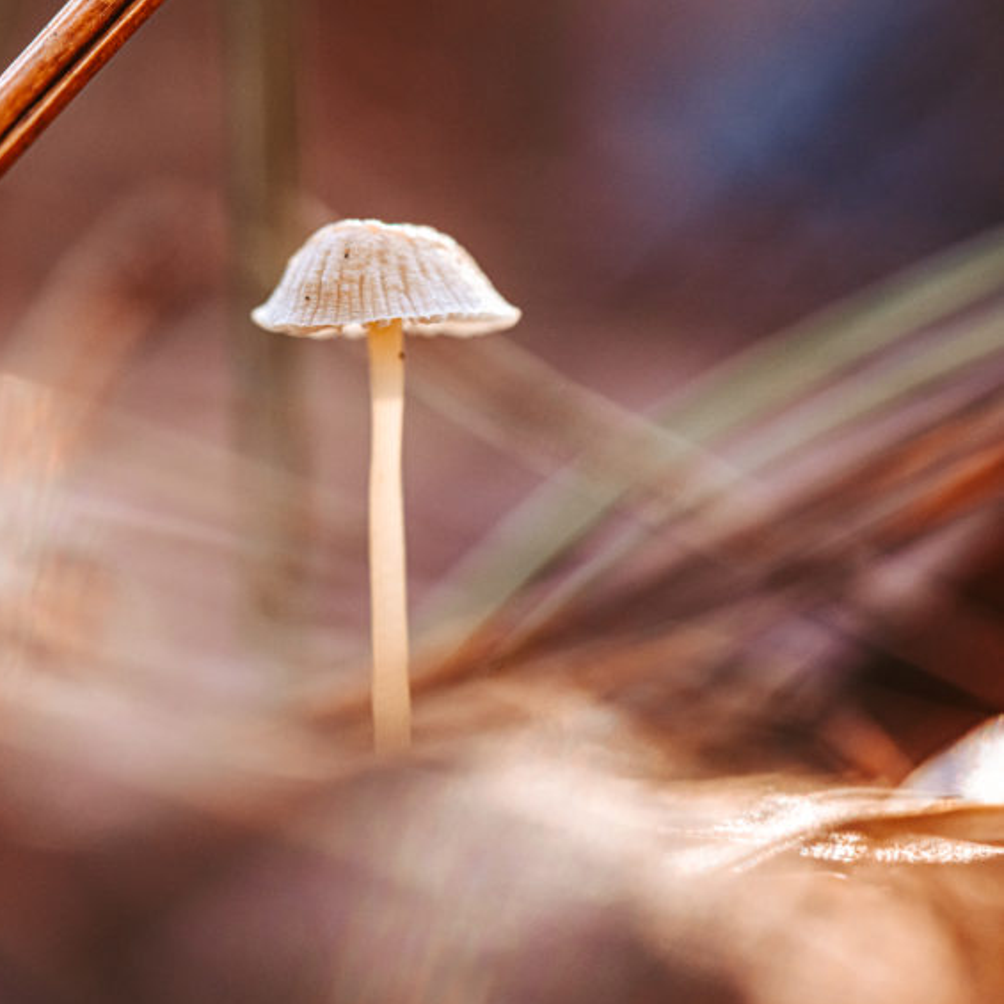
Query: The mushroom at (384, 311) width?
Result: Around 1.2 cm, I'd say.
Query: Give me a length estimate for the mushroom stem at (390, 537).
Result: Maybe 1.9 cm.
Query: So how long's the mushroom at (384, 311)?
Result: Maybe 2.4 cm.
